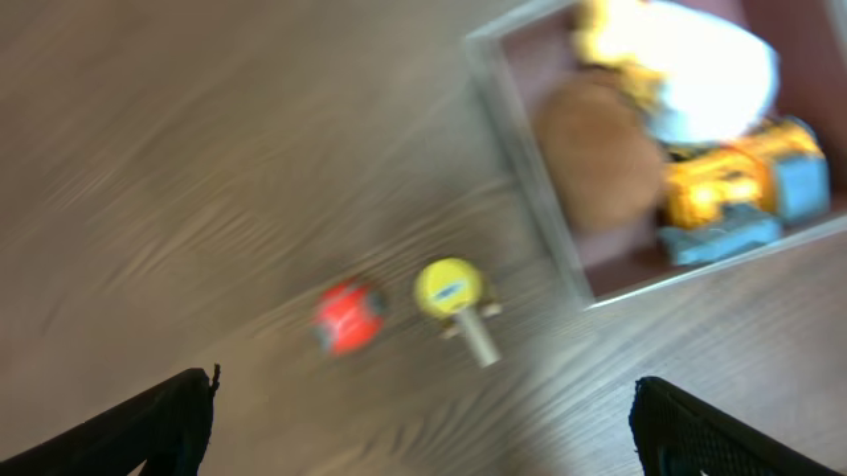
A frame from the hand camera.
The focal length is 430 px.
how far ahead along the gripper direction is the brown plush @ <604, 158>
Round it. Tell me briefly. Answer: About 20 centimetres, forward only.
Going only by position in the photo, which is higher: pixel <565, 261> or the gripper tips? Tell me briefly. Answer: In the photo, pixel <565, 261> appears higher than the gripper tips.
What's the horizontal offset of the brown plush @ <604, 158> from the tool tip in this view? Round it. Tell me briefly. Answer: 12 centimetres right or so.
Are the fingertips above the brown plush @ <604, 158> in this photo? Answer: No.
